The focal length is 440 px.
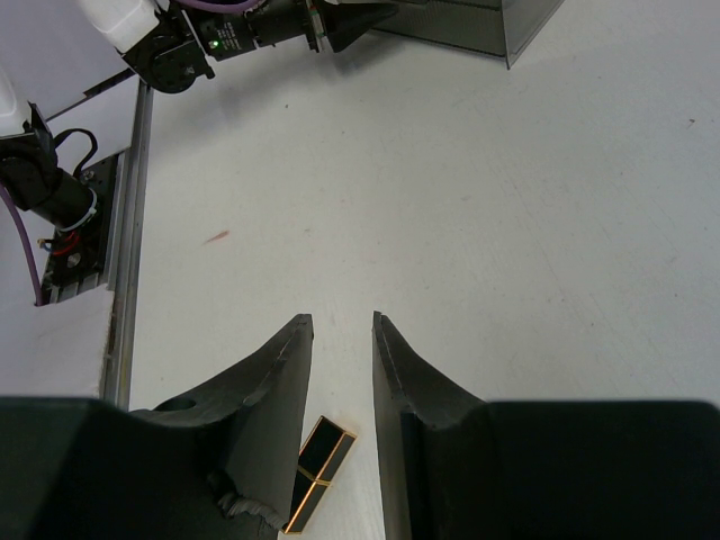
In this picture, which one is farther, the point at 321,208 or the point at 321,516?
the point at 321,208

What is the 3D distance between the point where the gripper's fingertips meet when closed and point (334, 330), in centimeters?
21.7

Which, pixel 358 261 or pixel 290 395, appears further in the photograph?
pixel 358 261

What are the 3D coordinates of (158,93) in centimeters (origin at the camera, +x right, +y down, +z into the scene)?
(-31.1, -28.1, 67.2)

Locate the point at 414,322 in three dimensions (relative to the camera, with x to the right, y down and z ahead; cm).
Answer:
(4.2, 3.5, 34.3)

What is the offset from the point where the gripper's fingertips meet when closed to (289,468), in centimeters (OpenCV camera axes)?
(-1.1, 3.0, -4.4)

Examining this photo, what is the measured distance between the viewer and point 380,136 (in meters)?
0.45

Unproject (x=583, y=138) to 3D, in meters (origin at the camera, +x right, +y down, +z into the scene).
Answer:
(0.187, -0.115, 0.366)

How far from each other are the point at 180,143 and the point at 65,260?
0.20 meters

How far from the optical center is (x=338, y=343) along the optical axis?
357 mm

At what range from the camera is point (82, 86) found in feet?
2.42

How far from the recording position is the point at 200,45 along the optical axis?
1.535 ft

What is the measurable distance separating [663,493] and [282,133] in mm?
529

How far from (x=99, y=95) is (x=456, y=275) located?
28.44 inches

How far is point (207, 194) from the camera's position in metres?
0.51

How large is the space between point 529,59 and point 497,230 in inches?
7.92

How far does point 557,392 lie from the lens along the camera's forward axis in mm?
287

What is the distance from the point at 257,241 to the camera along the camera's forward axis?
0.45m

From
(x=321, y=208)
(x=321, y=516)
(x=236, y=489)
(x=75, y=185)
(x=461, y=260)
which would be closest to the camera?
(x=236, y=489)

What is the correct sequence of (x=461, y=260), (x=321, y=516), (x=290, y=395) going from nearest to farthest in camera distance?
(x=290, y=395), (x=321, y=516), (x=461, y=260)

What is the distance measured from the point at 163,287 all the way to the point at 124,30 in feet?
0.83

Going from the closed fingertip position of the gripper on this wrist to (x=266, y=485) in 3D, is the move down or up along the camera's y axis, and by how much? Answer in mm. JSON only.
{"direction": "down", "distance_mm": 21}

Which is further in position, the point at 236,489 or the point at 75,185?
the point at 75,185

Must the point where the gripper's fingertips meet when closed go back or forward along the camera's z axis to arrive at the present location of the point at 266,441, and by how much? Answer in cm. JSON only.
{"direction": "back", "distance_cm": 7.1}

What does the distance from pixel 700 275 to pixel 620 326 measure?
0.06 m

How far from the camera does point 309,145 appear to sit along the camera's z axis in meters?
0.49

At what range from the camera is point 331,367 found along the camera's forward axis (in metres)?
0.35
